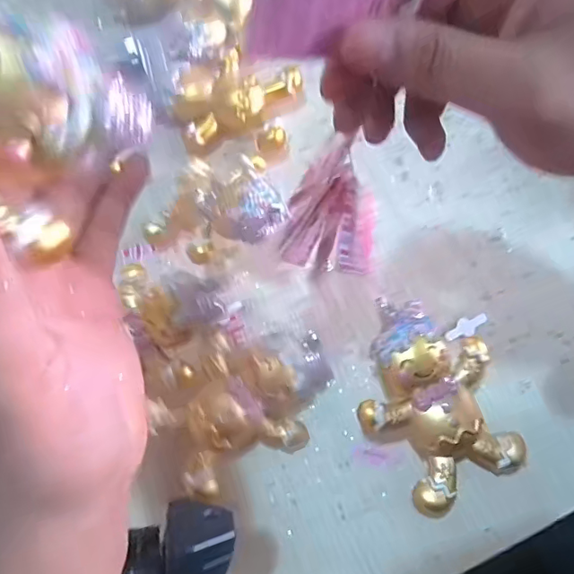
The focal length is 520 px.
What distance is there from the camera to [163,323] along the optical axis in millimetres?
320

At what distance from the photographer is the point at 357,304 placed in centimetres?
35.8

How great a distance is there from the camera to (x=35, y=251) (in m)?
0.16

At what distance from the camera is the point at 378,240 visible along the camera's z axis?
0.37 m

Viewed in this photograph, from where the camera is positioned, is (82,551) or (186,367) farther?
(186,367)

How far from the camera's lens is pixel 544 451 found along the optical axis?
0.31 meters

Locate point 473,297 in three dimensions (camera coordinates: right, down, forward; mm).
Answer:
(128, 7, 351)

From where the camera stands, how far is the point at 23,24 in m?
0.14

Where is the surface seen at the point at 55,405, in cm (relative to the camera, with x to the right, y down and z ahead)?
(-6.4, 3.3, 14.9)

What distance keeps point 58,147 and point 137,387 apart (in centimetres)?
10.4

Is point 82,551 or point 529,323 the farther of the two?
point 529,323

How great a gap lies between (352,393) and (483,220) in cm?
15.9

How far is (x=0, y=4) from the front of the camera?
0.52m

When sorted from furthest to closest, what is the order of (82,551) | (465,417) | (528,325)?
1. (528,325)
2. (465,417)
3. (82,551)

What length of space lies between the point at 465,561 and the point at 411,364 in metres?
0.12

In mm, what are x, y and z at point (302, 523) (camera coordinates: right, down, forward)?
(10, 143, 313)

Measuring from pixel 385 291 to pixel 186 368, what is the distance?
0.14 m

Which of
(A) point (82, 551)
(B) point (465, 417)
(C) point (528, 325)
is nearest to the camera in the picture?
(A) point (82, 551)

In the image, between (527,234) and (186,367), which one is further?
(527,234)

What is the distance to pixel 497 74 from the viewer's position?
0.521 feet

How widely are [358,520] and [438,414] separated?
0.08 m

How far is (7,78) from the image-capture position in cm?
13.9

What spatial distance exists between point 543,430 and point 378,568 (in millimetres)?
132
